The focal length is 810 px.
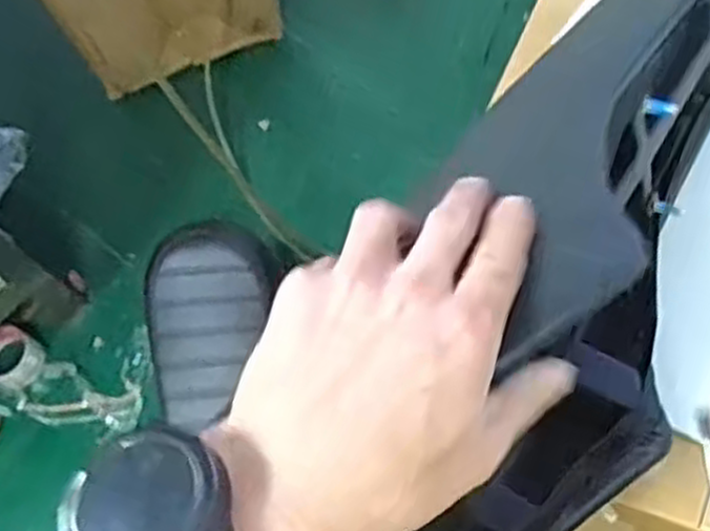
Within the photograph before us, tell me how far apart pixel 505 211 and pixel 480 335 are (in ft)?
0.248

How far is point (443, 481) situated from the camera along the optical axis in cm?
27.1

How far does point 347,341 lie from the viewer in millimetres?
274

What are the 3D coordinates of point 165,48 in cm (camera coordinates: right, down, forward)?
(-29.4, -34.5, 145.6)

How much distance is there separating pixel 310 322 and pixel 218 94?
1.219 meters

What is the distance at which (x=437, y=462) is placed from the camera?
0.867ft

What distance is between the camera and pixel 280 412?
0.862ft

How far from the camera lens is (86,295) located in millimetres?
1337

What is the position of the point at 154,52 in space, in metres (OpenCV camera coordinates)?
(-0.310, -0.337, 1.455)

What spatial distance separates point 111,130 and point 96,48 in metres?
0.137

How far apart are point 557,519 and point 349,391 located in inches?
8.16

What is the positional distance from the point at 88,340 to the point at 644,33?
109.6cm

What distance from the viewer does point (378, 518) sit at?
25.2 centimetres

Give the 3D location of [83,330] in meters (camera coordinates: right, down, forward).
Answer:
(-0.402, 0.107, 1.337)

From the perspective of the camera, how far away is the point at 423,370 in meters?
0.265

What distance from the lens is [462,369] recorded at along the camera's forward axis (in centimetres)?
26.8

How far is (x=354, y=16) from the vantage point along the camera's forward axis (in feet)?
5.098

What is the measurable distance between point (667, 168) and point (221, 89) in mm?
1054
